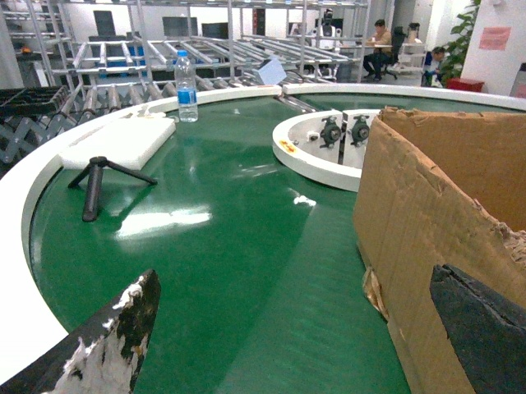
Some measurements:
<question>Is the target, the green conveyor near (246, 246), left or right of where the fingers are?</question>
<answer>left</answer>
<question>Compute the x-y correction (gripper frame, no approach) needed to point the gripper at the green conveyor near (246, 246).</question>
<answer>43 millimetres to the left and 236 millimetres down</answer>
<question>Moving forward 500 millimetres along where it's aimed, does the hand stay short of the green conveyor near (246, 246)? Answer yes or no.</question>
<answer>no</answer>
